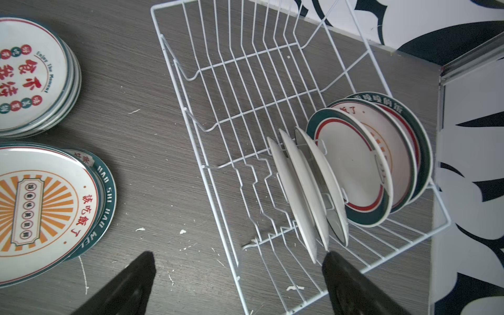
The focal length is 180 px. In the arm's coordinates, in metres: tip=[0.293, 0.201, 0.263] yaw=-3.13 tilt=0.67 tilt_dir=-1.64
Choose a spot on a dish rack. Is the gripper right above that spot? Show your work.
Dish rack: at (226, 66)
Where the gripper would land: (235, 215)
Error right in the picture ≈ -0.025 m
Error up in the picture ≈ 0.295 m
Picture right, in the arm's axes = (cos(yaw), sin(yaw)) = (cos(-3.13), sin(-3.13)) = (-1.000, -0.012)
Picture up, in the arm's axes = (-sin(yaw), cos(yaw)) = (0.012, -1.000)
Move = error right · picture right + error up · picture up = -0.025 · (-1.000, -0.012) + 0.295 · (0.012, -1.000) = (0.029, -0.295) m
Goal = tip + move = (0.293, 0.201) + (0.029, -0.295) = (0.322, -0.094) m
Length of the move = √(0.029² + (-0.295)²) = 0.296 m
Lined up (within 0.02 m)? 0.296 ≥ 0.02, so no
